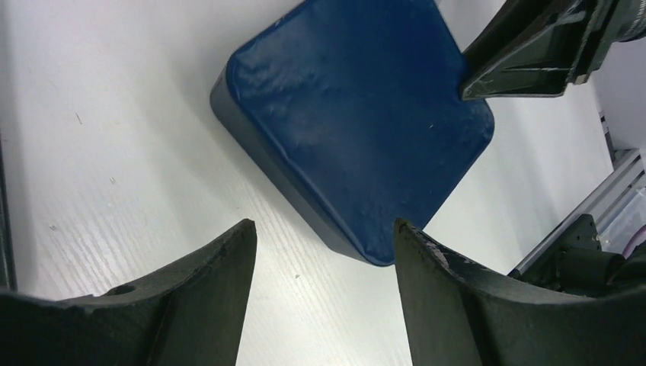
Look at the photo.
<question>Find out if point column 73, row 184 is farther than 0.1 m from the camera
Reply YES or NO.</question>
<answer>YES</answer>
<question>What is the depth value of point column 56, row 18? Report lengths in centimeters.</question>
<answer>Its depth is about 20.8 cm.</answer>
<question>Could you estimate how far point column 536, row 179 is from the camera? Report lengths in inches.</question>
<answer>Point column 536, row 179 sits about 17.1 in away.</answer>
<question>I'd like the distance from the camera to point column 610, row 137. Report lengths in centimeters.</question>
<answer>56.8 cm.</answer>
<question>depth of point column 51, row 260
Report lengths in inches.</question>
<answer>Approximately 8.0 in.</answer>
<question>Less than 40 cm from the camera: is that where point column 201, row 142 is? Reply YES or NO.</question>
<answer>YES</answer>
